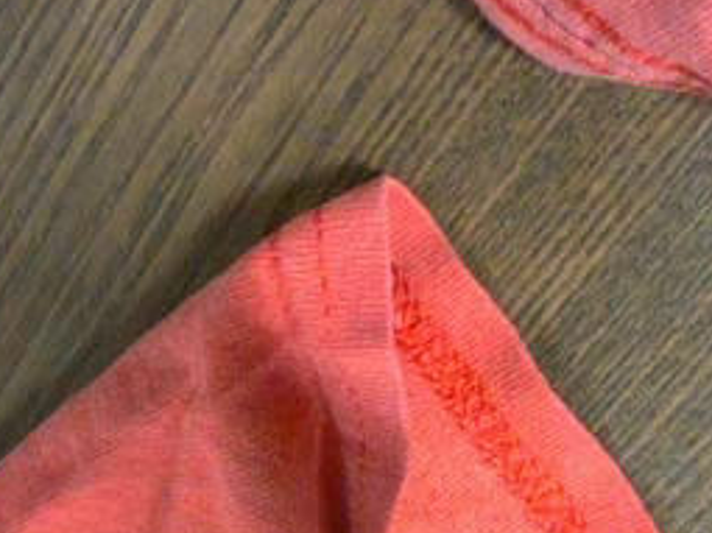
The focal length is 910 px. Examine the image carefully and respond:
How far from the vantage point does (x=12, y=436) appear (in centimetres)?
14.3

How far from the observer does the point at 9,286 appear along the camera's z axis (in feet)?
0.450

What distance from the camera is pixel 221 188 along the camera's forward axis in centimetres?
12.5

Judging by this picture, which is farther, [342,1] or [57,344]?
[57,344]

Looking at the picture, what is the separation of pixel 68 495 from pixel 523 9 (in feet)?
0.312

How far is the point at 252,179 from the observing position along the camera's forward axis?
0.405ft

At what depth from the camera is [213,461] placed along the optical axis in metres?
0.129

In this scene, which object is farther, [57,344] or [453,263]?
[57,344]

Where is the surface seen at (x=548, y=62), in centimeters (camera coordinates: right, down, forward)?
(2.3, -2.4, 10.7)

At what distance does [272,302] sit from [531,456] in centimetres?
4.0

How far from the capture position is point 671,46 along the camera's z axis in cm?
9.1

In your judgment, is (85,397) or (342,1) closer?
(342,1)

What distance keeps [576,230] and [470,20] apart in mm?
29

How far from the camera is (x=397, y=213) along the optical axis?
0.384ft

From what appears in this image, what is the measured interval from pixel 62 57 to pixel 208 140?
24mm

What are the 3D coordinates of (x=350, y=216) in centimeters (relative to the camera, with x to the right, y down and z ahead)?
(0.0, -0.6, 11.6)

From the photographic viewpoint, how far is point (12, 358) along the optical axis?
14.0 cm

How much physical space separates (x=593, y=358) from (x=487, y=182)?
0.027 meters

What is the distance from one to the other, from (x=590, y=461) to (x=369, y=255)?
0.039 metres

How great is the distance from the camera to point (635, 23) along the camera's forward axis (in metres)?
0.092

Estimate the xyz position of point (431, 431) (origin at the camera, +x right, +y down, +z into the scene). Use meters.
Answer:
(0.010, 0.022, 0.119)
